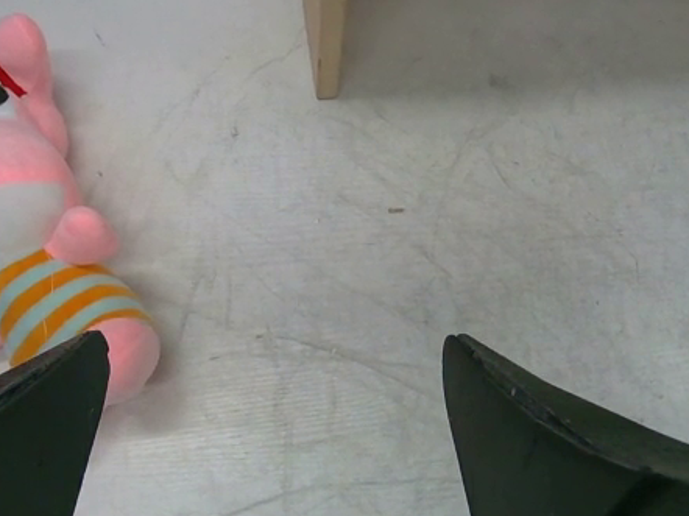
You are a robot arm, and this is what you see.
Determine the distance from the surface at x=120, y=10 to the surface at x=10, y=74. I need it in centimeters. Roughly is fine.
13
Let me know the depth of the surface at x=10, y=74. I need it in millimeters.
363
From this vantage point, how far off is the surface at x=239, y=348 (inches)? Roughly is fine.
15
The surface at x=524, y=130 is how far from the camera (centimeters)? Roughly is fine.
44
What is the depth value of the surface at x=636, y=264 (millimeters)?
408
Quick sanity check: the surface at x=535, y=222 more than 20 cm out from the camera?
yes
